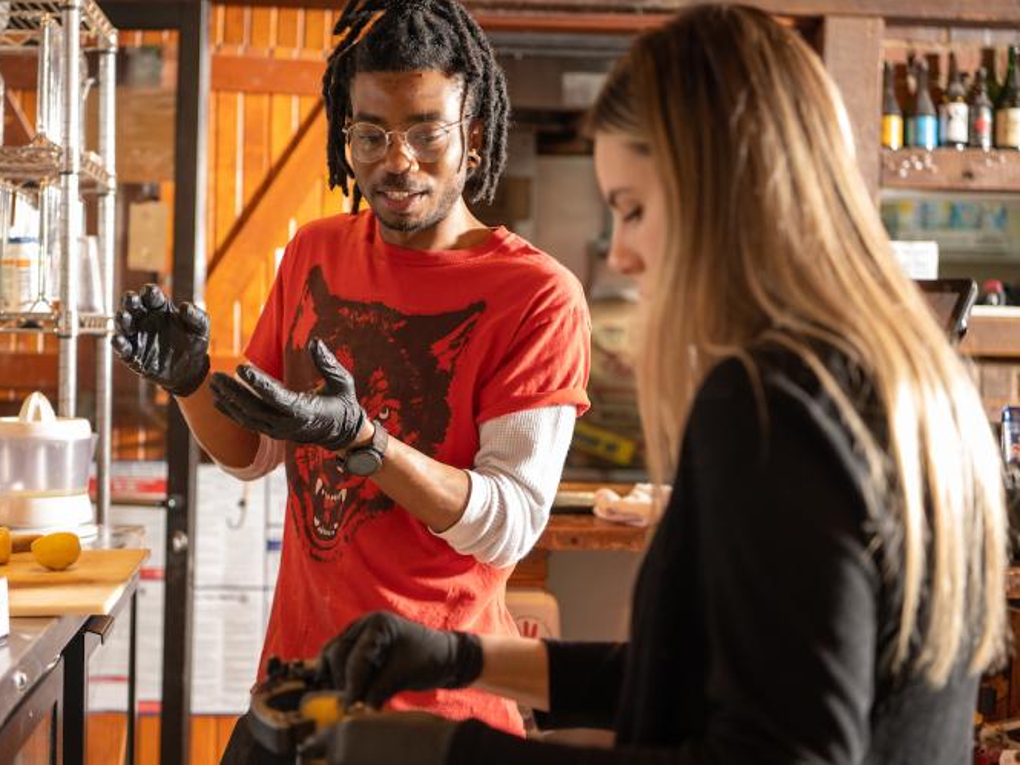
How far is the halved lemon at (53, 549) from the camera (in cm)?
202.9
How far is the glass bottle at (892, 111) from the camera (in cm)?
390.2
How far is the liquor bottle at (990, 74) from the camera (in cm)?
402.7
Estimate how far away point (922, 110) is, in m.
3.902
